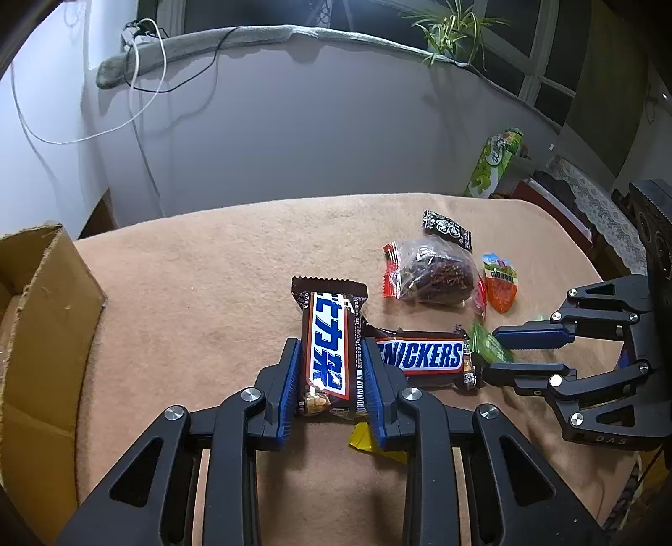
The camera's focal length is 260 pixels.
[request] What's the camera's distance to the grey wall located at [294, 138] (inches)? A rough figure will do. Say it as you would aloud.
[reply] Twenty-one inches
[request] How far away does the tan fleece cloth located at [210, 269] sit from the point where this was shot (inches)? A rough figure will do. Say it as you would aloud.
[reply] Six inches
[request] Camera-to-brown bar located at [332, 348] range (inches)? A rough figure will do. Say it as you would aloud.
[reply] Four inches
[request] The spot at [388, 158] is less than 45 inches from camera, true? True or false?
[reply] True
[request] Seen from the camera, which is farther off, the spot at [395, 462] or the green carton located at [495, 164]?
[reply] The green carton located at [495, 164]
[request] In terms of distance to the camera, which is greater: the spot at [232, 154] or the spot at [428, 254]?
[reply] The spot at [232, 154]
